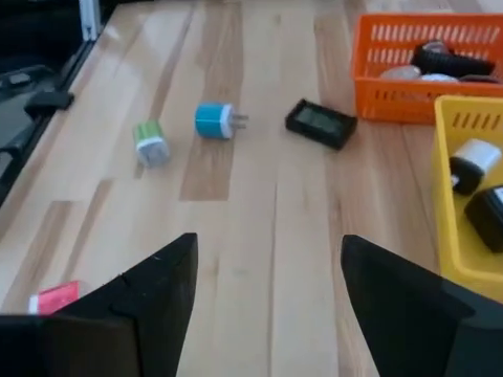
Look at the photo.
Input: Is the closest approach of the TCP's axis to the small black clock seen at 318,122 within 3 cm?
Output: No
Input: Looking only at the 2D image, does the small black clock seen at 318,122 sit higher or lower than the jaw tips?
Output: In the 2D image, the small black clock seen at 318,122 appears higher than the jaw tips.
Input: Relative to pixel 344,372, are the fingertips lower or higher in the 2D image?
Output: The fingertips are higher in the 2D image.
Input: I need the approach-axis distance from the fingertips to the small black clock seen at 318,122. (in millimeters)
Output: 241 mm ahead.
